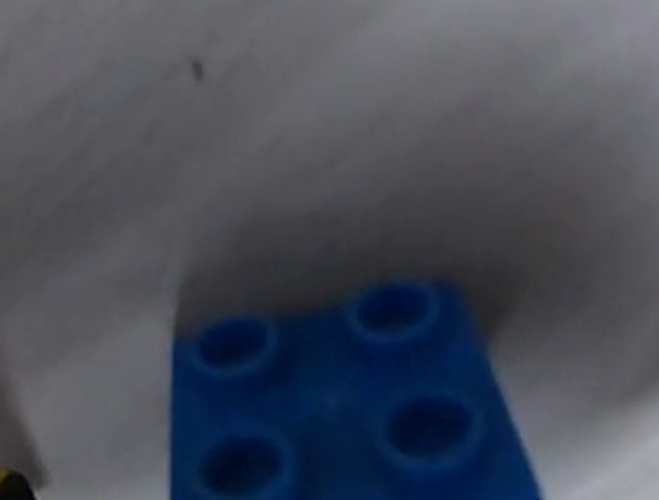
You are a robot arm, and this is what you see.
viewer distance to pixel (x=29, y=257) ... 81 mm
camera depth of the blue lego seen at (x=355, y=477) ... 68 mm
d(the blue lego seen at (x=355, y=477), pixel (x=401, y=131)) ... 33 mm
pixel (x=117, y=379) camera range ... 92 mm
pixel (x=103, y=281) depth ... 84 mm
